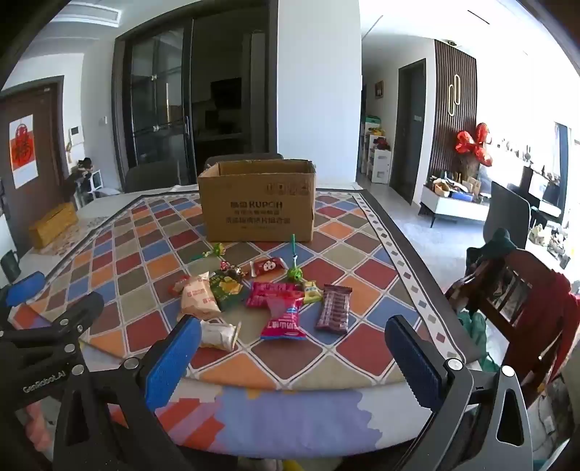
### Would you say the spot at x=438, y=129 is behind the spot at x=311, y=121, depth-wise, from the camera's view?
Yes.

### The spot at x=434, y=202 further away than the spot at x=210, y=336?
Yes.

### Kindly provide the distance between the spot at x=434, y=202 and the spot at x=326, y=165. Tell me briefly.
Close to 4 ft.

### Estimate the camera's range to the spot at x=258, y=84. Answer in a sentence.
I'd estimate 4 ft.

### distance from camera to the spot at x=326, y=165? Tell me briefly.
Roughly 5 ft.

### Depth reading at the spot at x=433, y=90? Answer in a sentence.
It's about 6 ft away.

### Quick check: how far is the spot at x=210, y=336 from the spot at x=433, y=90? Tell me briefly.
approx 10 ft

